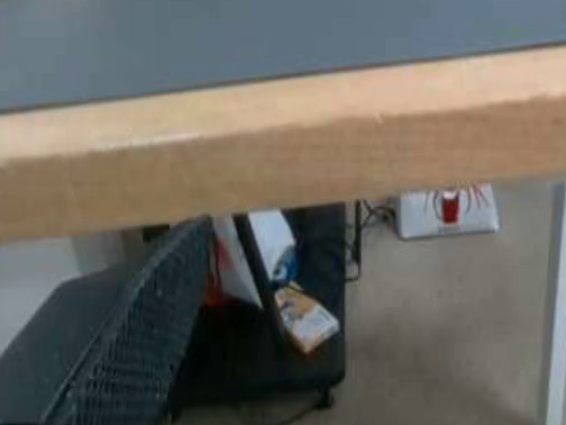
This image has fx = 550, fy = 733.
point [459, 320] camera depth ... 1.27 metres.
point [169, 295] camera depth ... 0.10 metres.
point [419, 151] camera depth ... 0.15 metres.
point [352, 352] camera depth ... 1.27 metres.
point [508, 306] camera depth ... 1.27 metres.
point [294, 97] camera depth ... 0.18 metres.
